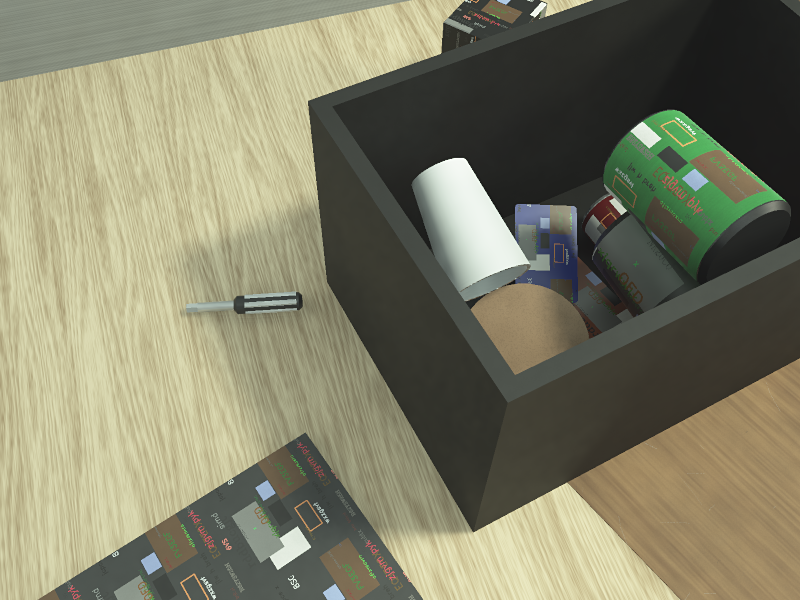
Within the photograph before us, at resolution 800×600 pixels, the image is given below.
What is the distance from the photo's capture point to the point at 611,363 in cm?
48.8

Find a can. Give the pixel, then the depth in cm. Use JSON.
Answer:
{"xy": [694, 196], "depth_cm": 53.7}

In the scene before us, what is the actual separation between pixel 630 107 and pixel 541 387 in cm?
39.5

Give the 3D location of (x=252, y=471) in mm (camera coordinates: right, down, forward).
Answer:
(-115, 133, 653)

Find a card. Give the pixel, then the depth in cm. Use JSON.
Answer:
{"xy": [549, 247], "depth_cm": 72.6}

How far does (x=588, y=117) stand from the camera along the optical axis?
0.740m

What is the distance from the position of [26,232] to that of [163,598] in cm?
38.3

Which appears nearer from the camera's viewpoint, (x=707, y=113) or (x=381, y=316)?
(x=381, y=316)

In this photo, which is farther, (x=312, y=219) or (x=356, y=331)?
(x=312, y=219)

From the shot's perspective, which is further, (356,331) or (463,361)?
(356,331)

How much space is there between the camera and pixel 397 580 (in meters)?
0.609

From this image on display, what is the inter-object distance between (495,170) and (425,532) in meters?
0.311

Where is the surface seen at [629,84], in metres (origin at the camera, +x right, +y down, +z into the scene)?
(0.200, -0.188, 0.732)

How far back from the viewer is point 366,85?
588mm

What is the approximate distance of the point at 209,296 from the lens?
2.474 feet

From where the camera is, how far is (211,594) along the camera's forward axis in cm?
60.2

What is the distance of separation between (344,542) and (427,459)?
9.5 centimetres

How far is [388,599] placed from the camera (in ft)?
1.974

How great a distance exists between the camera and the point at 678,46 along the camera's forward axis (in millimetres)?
724
